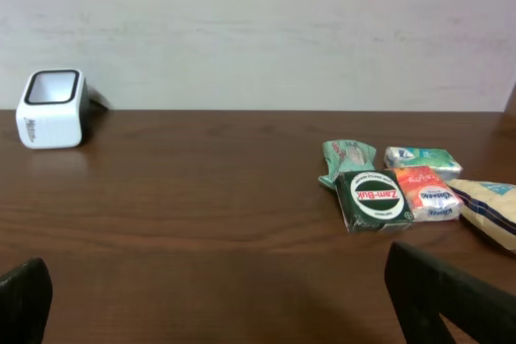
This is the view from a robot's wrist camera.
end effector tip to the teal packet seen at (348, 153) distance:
375 mm
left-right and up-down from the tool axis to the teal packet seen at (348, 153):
right: 176 mm; down: 95 mm
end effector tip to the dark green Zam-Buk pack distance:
301 mm
